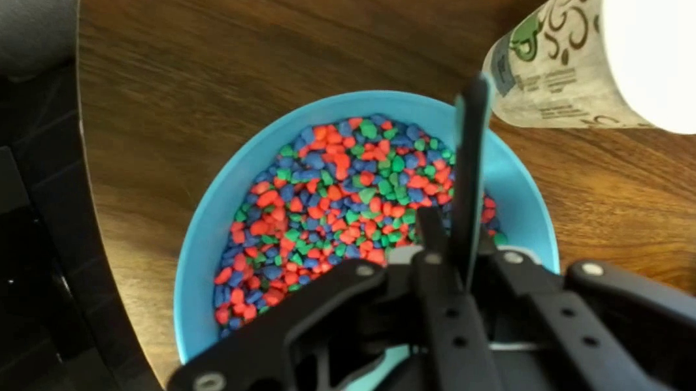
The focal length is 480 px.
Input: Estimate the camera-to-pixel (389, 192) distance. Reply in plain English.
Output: Approximately 9.2 in.
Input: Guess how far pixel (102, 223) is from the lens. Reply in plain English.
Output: It's about 9.6 in away.
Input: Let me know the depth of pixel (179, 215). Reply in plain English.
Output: It's roughly 9.9 in from the lens.
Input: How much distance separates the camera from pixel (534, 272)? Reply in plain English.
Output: It's about 4.8 in away.
